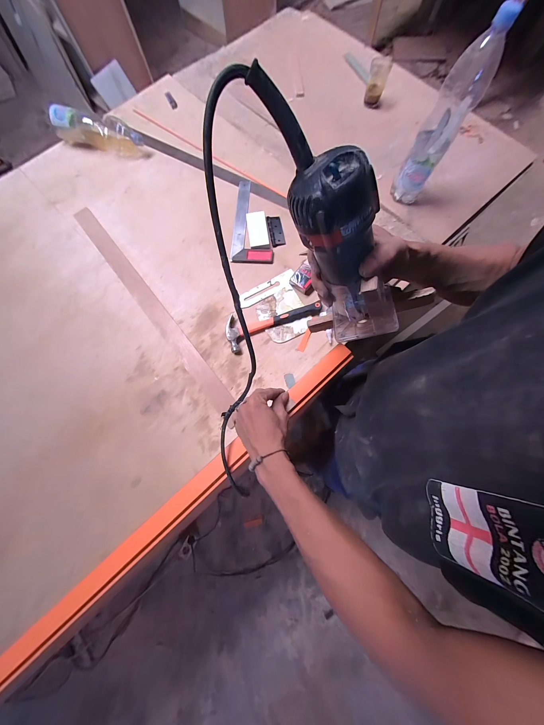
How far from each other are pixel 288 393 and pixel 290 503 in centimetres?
18.6

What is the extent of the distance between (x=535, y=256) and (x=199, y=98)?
120.1 centimetres

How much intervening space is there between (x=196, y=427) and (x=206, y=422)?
29 mm

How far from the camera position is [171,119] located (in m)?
0.83

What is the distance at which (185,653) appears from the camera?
47.00 inches

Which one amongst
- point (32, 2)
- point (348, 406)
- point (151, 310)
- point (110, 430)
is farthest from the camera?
point (32, 2)

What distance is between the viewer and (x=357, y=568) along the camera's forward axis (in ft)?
0.83

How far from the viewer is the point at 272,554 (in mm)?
1268

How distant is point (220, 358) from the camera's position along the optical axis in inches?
24.62

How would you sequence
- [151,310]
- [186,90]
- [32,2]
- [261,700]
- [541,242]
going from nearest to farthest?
[541,242] < [151,310] < [186,90] < [261,700] < [32,2]

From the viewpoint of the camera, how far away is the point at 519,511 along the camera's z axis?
0.554 ft

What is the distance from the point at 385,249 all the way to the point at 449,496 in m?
0.26

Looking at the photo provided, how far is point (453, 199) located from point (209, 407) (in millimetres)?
961

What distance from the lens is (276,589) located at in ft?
3.93

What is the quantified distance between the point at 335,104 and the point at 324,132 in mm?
109

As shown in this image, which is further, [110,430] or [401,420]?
[110,430]

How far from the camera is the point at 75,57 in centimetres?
157.1

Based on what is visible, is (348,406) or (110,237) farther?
(110,237)

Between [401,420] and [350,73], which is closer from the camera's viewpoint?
[401,420]

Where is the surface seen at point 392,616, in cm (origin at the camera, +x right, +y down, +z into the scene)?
(11.5, 24.3, 22.1)

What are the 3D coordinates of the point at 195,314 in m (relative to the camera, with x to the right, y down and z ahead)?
(-0.217, -0.137, 0.654)

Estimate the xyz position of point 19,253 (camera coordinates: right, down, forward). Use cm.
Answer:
(-80.2, -34.6, 73.3)

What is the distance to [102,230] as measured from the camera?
0.72 m
